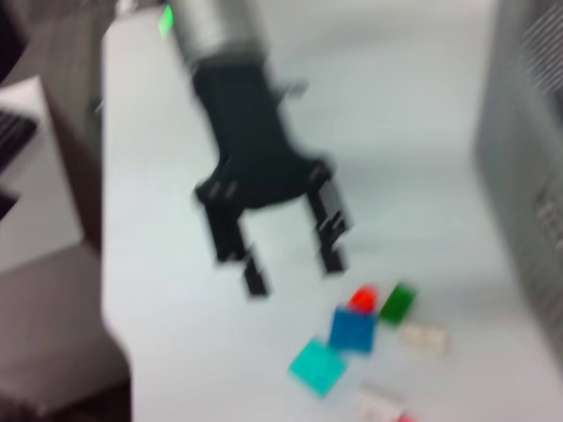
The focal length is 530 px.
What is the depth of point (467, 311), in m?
0.39
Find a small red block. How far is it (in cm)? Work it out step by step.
Location: (362, 299)
Edge pixels: (352, 296), (376, 301)
Span in the image = √((376 - 352)² + (301 - 296)²) = 25 px
True span ≈ 1.8 cm
Depth = focal length · true span / span in the image = 530 · 1.8 / 25 = 38.2 cm
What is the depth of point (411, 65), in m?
0.53
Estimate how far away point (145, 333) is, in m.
0.41
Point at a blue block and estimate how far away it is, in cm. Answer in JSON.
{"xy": [353, 329], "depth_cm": 38.4}
